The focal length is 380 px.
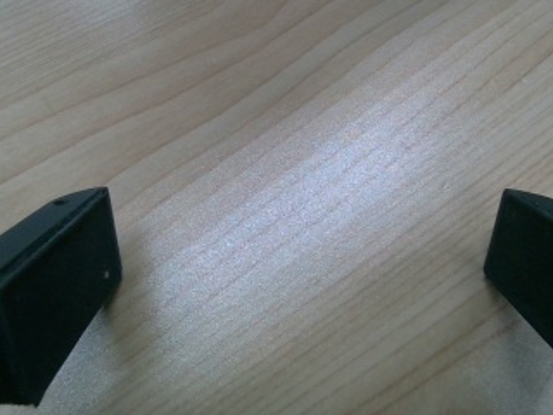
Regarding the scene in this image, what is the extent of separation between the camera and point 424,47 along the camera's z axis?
0.426 ft

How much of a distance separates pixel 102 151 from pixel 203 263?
4.7 centimetres

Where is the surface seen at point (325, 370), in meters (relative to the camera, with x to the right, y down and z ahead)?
(0.012, 0.041, 0.094)

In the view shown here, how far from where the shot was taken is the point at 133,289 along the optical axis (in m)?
0.100

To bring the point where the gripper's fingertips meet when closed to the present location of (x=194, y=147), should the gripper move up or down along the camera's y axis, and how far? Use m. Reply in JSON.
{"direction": "up", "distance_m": 0.020}

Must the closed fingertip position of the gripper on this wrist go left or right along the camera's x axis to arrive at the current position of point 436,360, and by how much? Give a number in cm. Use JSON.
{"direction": "right", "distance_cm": 3.0}

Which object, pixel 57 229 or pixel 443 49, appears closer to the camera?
pixel 57 229

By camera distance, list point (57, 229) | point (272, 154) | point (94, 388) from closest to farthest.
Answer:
point (57, 229) → point (94, 388) → point (272, 154)

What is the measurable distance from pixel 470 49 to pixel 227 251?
109 millimetres

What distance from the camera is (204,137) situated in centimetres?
11.6

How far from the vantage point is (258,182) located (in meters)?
0.111

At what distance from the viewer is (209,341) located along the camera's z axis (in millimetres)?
96

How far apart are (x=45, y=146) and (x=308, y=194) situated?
8.1 centimetres

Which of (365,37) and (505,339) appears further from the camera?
(365,37)

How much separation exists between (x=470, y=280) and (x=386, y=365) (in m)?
0.033

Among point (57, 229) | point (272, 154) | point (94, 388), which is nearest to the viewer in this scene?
point (57, 229)

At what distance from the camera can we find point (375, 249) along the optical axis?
0.105 m

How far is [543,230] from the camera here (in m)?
0.070

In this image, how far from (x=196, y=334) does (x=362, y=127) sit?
7.8cm

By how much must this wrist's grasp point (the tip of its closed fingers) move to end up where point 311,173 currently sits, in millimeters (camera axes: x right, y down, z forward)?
(0, -12, 1)

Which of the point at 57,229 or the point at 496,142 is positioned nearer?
the point at 57,229

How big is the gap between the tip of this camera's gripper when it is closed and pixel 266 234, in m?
0.015

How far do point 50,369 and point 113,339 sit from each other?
0.031 metres

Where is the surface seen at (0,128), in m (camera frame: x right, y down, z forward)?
(-0.085, -0.024, 0.116)

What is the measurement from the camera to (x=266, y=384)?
9.2 cm

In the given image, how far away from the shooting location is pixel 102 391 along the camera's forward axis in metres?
0.091

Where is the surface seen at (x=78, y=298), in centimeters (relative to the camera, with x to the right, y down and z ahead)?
(-3.8, 1.8, 7.3)
